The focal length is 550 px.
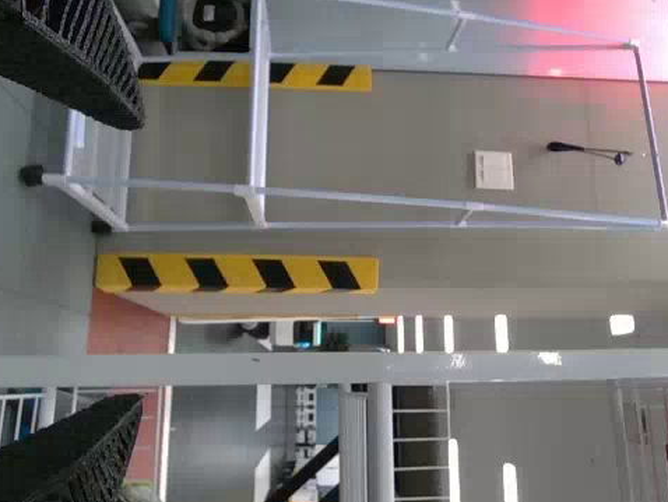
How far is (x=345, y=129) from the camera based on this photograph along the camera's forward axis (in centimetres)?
167.4

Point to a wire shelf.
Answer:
(633,456)

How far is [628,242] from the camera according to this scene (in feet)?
5.311

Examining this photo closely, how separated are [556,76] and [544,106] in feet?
0.407

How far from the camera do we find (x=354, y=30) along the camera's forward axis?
1746mm

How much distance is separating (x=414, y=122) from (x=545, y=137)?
0.418m

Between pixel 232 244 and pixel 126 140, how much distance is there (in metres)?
0.444

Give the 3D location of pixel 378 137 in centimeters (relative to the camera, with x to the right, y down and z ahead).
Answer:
(13.5, -34.3, 166.8)

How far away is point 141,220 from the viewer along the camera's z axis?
158.4 cm

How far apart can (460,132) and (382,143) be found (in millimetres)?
248

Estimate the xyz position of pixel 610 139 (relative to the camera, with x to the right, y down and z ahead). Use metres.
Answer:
(0.878, -0.356, 1.704)

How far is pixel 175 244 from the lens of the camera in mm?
1578

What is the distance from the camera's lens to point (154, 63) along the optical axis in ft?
5.526

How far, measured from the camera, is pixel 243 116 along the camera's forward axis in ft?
5.492

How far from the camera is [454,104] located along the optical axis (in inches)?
67.19
